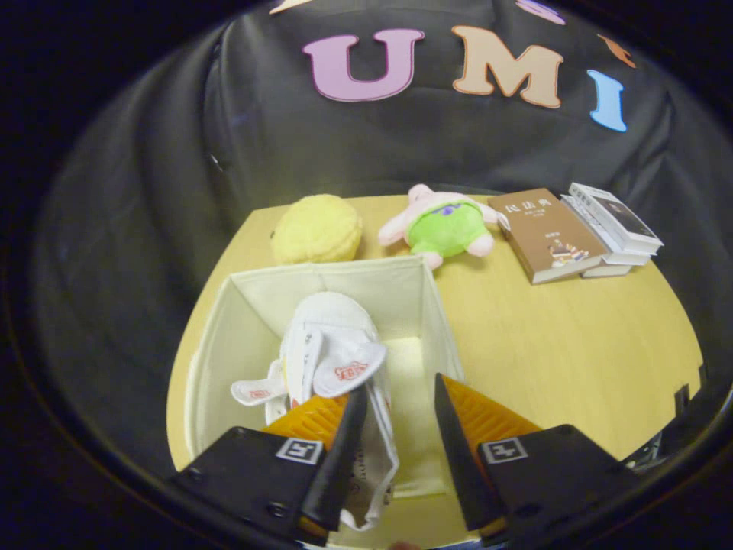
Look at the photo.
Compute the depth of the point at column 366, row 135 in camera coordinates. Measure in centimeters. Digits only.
62.8
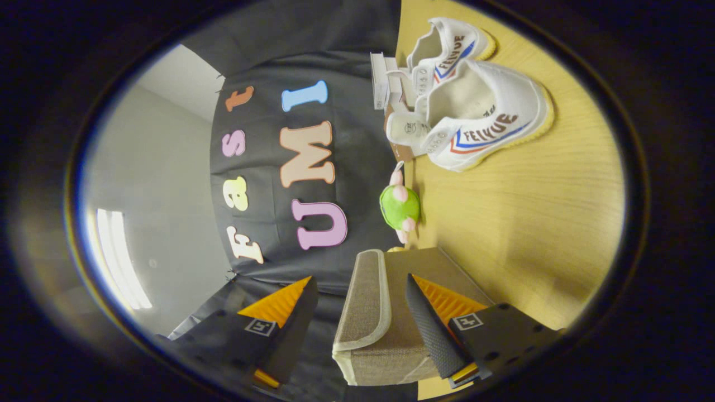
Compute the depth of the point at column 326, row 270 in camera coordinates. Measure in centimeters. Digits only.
107.6
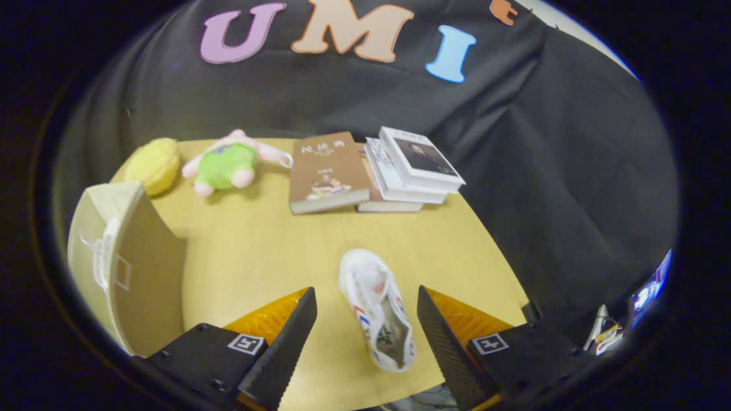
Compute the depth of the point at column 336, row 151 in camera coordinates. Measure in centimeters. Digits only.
52.2
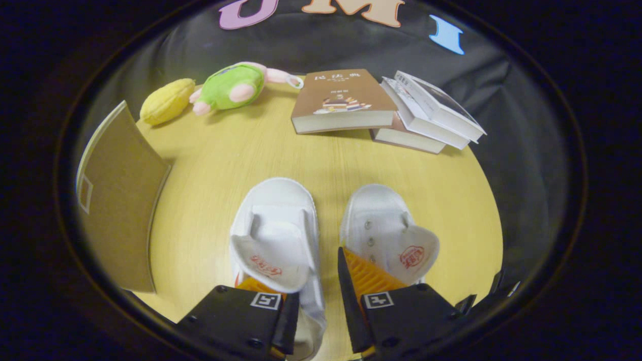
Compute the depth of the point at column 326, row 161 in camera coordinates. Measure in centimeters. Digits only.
25.0
